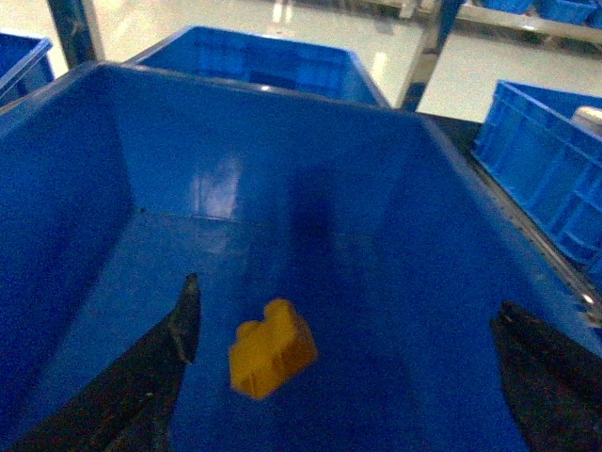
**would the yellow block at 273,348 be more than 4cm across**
yes

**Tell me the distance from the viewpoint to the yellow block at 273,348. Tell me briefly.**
The yellow block at 273,348 has a depth from the camera of 10.7in.

